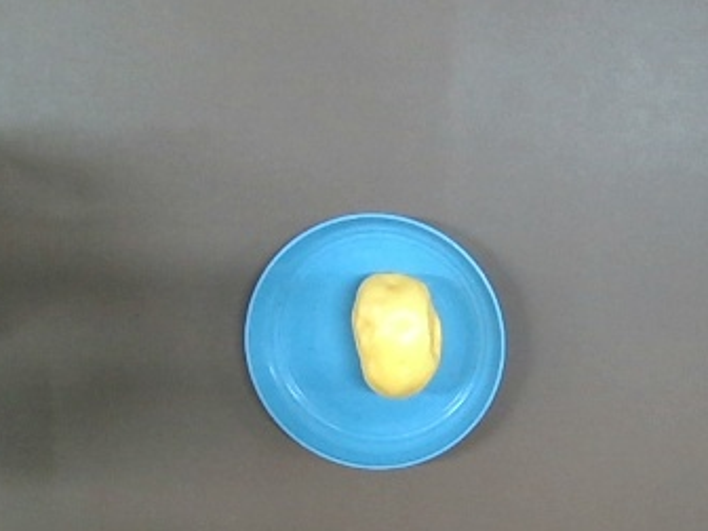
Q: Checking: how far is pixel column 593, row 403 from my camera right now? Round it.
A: 24in
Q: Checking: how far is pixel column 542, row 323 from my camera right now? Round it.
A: 24in
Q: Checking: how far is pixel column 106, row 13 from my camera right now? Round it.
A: 26in
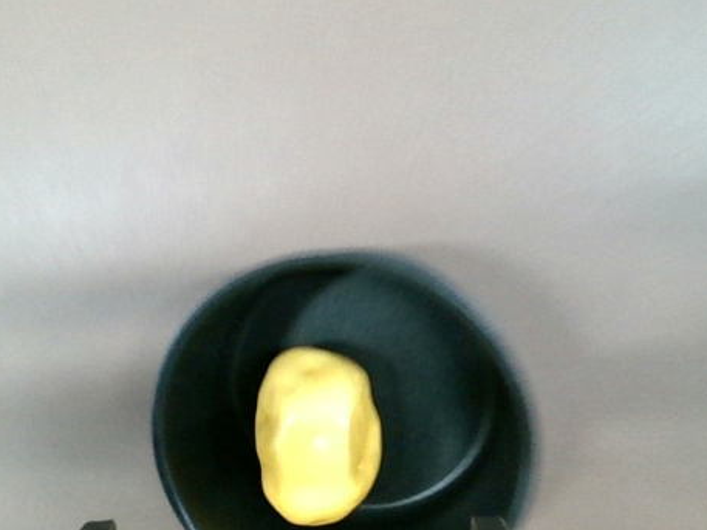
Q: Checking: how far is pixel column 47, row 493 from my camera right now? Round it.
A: 15in
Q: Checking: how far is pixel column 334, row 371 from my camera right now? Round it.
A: 12in
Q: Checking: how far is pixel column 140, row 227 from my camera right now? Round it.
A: 14in
